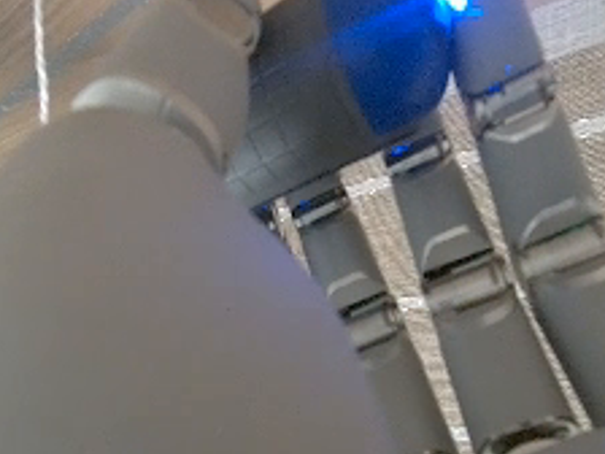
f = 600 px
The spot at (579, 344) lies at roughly 99 mm from the camera.
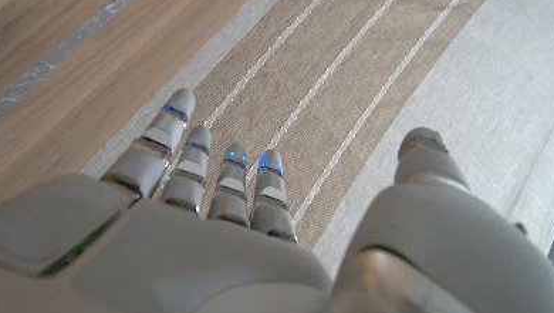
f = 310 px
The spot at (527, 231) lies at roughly 695 mm from the camera.
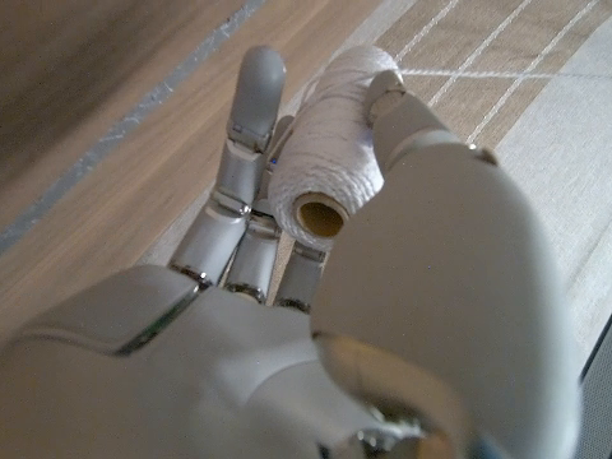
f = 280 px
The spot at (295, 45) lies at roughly 383 mm from the camera.
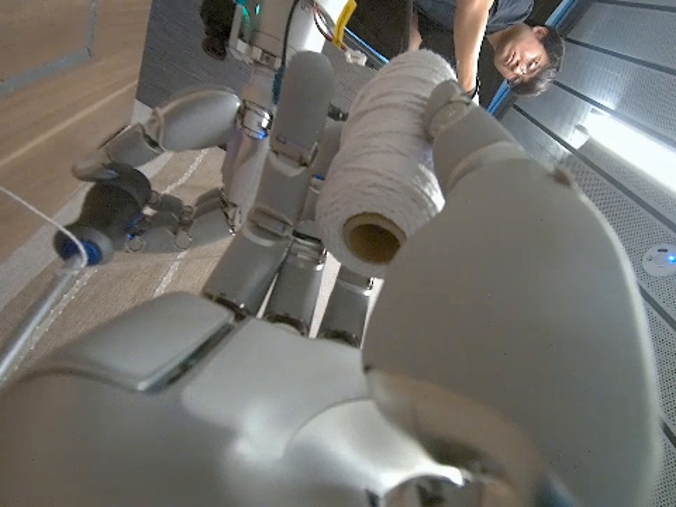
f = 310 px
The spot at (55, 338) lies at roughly 495 mm from the camera.
